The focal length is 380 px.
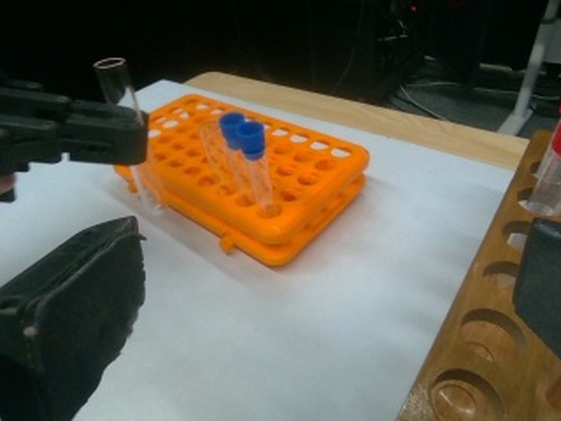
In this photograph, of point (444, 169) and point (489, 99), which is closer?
point (444, 169)

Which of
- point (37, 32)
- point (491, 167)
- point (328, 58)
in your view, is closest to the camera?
point (491, 167)

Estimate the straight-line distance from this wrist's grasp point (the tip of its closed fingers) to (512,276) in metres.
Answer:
0.113

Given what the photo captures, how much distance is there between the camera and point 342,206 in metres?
0.313

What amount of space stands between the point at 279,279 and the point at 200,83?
46.7 cm

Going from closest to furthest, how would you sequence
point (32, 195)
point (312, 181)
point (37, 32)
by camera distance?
point (312, 181)
point (32, 195)
point (37, 32)

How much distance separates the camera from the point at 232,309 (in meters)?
0.268

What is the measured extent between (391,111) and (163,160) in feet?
1.007

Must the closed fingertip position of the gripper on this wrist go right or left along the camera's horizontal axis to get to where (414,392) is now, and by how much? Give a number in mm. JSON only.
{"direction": "right", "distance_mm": 35}

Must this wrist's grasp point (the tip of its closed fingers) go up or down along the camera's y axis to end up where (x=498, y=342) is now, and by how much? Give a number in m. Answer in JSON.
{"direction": "down", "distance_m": 0.044}

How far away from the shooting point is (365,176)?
0.365 metres

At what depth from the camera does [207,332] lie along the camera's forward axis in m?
0.257

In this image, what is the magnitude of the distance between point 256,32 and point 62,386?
5.436 ft

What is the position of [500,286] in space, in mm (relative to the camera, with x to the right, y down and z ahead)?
(98, 34, 167)

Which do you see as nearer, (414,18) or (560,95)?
(560,95)

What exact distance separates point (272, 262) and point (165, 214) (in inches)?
5.29

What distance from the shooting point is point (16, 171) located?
0.600 ft

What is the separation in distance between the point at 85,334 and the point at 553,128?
1815mm

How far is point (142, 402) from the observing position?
0.226 metres

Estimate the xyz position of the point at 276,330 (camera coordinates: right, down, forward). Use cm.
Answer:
(-0.3, 7.9, 25.1)

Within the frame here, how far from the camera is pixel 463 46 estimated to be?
1.541m

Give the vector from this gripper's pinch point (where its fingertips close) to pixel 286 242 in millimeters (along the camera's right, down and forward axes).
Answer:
(-7, 17, 165)

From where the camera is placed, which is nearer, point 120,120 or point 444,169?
point 120,120

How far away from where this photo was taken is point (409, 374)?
0.718 ft

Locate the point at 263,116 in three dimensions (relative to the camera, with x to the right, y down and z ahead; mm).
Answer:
(-16, -93, 378)

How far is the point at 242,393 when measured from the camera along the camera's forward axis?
0.222 metres

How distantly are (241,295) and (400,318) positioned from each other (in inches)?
4.38
